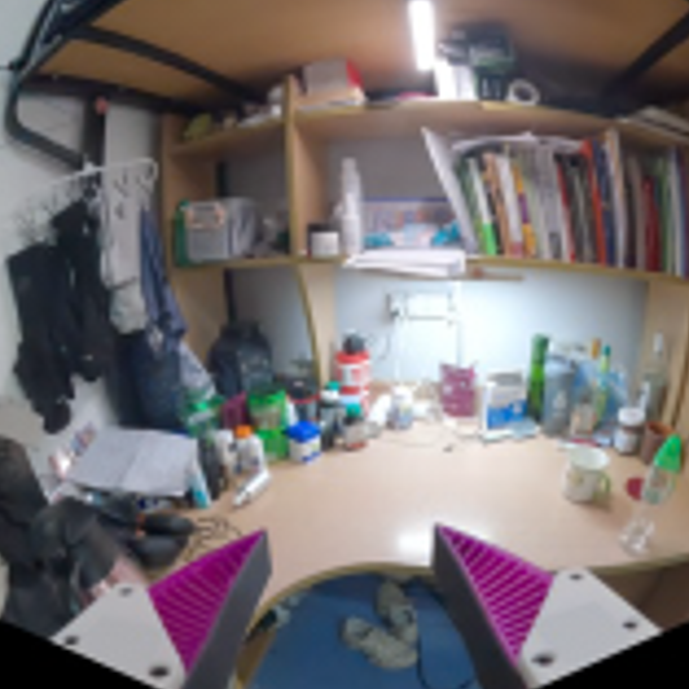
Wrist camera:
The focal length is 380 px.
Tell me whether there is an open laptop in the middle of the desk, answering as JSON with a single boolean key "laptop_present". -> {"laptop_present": false}
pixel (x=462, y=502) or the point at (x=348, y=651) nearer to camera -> pixel (x=462, y=502)
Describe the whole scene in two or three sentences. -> A light wooden desk with built-in shelves is seen from above its front edge, with bottles, jars, a mug and other small items arranged mostly along the back and sides. The shelves hold a row of books and papers along with assorted containers, and dark clothes hang from a white hanger on the left. Two gripper fingers with ridged magenta inner faces reach in from the bottom of the view.
